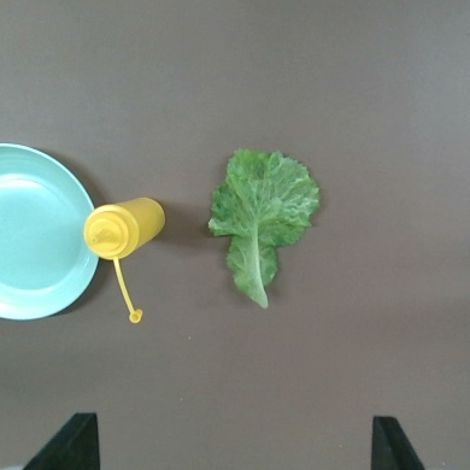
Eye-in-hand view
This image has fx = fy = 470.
Are my fingertips within 17 cm of the green lettuce leaf at pixel (265, 200)? Yes or no?
No.
Tell the distance of the fingers tips to the yellow squeeze bottle at pixel (118, 228).
Roughly 26.8 cm.
